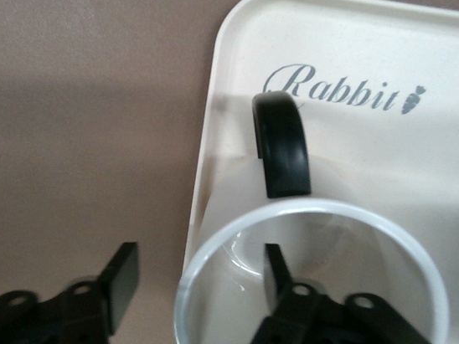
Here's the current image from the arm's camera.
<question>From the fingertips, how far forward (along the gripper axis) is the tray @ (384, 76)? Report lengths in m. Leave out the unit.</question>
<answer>0.020</answer>
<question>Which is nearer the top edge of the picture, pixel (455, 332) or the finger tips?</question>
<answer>the finger tips</answer>
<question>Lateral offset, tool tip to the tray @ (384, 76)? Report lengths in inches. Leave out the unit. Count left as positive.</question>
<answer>-3.9</answer>
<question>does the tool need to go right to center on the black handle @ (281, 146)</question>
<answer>yep</answer>
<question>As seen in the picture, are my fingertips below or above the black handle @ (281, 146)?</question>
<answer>below</answer>
